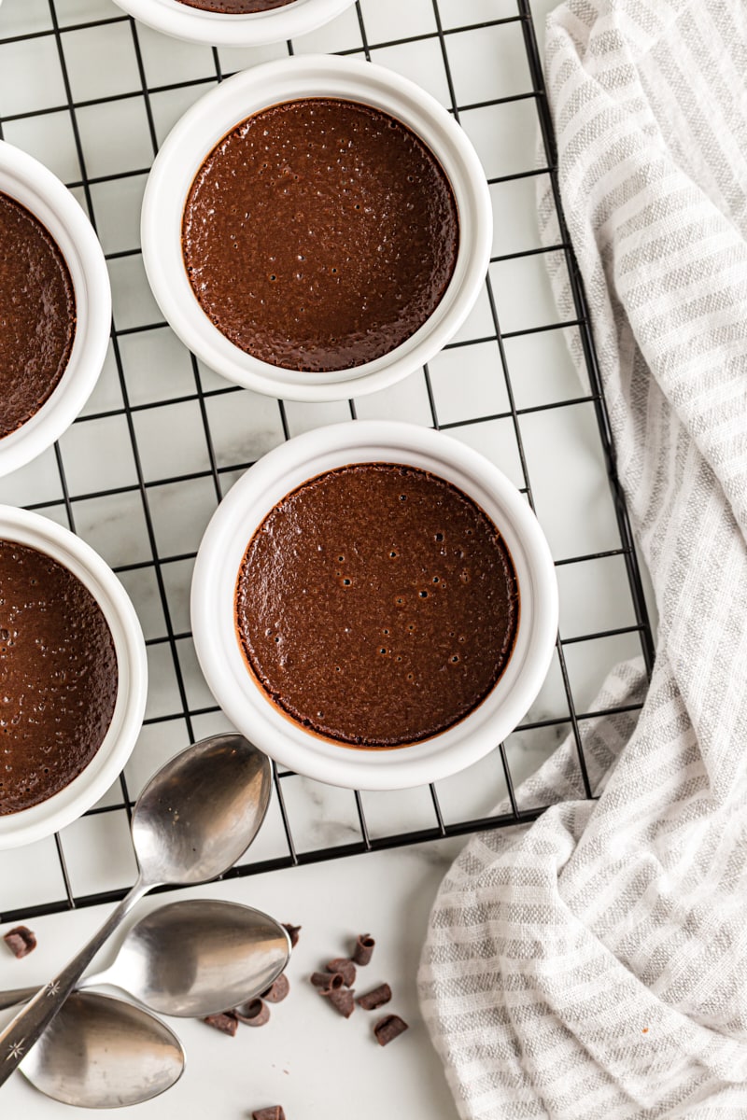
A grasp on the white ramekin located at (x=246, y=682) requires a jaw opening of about 9.0 cm.
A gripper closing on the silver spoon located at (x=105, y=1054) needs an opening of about 3.1 cm.
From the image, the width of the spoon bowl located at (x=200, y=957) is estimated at 3.1 cm.
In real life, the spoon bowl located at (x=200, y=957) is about 5.5 cm long.
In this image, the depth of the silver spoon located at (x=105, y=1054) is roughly 36.5 cm.
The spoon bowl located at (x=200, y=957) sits 36.4 cm from the camera.
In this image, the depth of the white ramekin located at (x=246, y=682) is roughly 34.3 cm.
